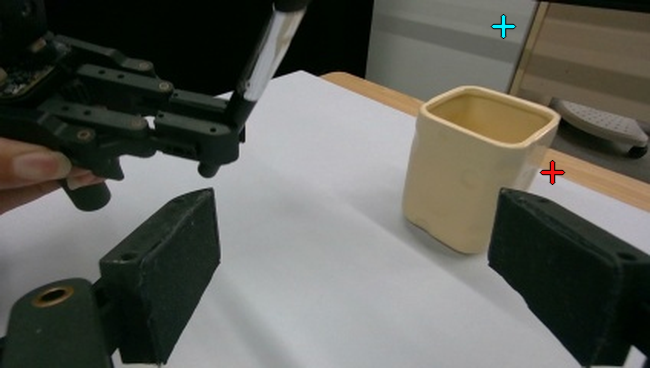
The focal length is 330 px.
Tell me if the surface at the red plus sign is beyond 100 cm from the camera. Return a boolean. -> false
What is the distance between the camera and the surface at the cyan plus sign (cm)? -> Maybe 125.9 cm.
